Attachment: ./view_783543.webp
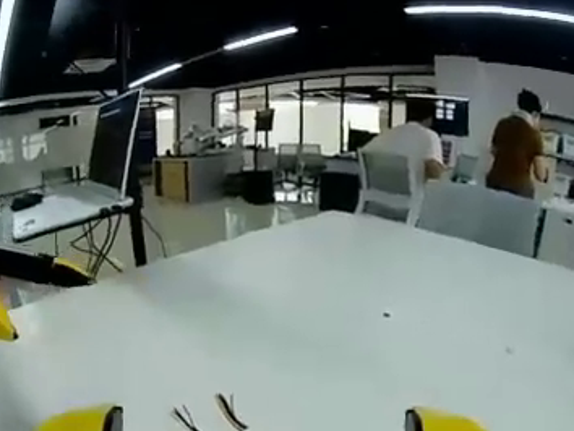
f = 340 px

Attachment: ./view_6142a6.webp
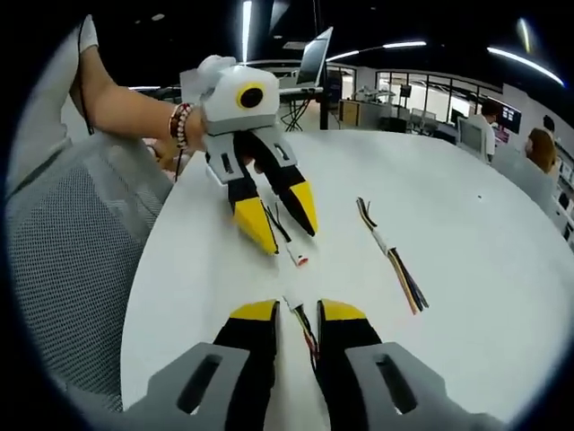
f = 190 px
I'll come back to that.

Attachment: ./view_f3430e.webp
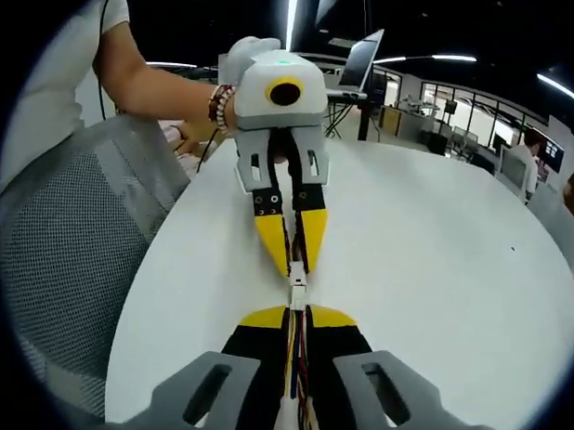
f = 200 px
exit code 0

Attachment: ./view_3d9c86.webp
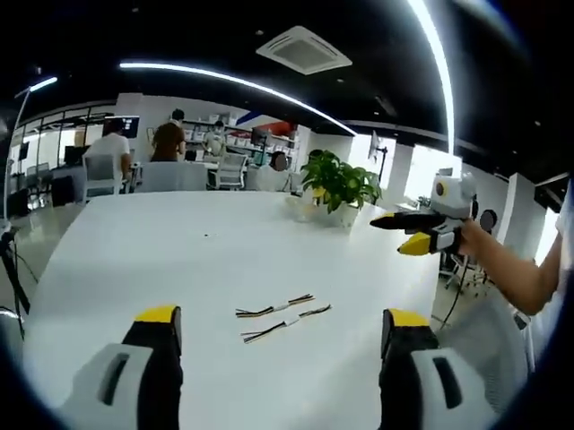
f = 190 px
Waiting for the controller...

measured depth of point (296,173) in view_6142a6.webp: 0.18 m.
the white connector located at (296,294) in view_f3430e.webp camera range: 0.13 m.
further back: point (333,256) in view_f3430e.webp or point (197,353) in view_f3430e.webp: Point (333,256) in view_f3430e.webp.
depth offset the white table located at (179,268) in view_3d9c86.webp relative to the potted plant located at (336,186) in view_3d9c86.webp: -0.43 m.
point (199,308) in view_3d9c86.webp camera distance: 0.27 m.
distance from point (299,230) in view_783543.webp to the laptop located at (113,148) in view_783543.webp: 0.57 m.
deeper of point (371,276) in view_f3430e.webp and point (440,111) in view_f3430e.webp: Point (440,111) in view_f3430e.webp.
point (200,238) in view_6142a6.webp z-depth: 0.19 m.
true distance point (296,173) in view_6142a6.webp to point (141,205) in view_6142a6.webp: 0.25 m.
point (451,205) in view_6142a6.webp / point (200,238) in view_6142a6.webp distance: 0.37 m.
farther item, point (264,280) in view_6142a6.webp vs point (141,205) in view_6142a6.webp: Point (141,205) in view_6142a6.webp.
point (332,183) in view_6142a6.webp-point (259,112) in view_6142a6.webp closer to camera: Point (259,112) in view_6142a6.webp.
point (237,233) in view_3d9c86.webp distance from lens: 0.59 m.
